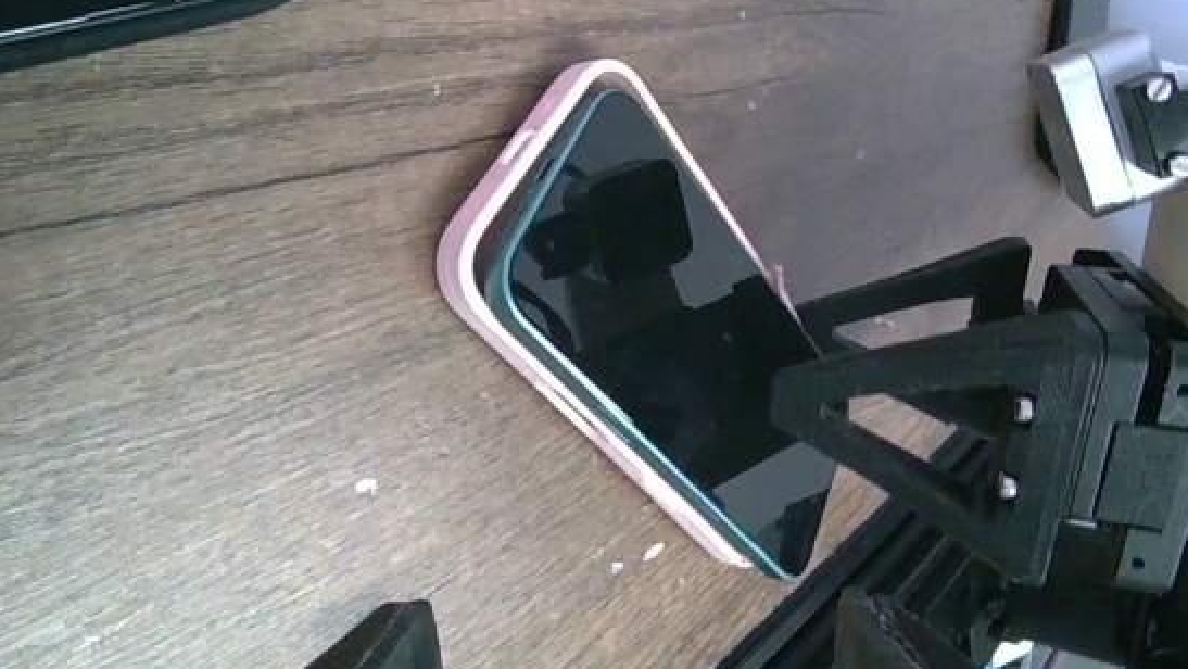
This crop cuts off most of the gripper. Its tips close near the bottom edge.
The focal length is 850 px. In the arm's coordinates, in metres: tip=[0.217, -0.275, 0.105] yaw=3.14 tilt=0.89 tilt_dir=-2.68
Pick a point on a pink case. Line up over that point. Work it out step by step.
Pink case: pixel (457, 257)
Where the gripper would land: (255, 499)
Gap right in the image ~ 0.041 m
Gap up in the image ~ 0.046 m
Image right, in the arm's axes = (cos(yaw), sin(yaw)) = (cos(3.14), sin(3.14)) = (-1.000, 0.002)
Image up, in the arm's axes = (-sin(yaw), cos(yaw)) = (-0.002, -1.000)
Move = gap right * image right + gap up * image up = 0.041 * (-1.000, 0.002) + 0.046 * (-0.002, -1.000) = (-0.041, -0.046) m
Target = tip + move = (0.217, -0.275) + (-0.041, -0.046) = (0.176, -0.321) m
Length of the move = sqrt((-0.041)**2 + (-0.046)**2) = 0.062 m
Lined up already (within 0.02 m)? 0.062 >= 0.02, so no
